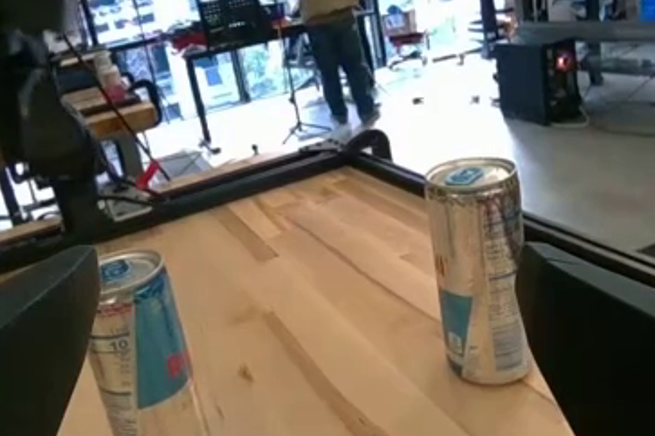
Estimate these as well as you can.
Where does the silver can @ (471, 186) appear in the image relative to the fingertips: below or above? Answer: above
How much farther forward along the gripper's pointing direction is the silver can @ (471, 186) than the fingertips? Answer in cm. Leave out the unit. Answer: 20.8
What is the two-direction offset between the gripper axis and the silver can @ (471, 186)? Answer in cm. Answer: right: 10.4, down: 6.1
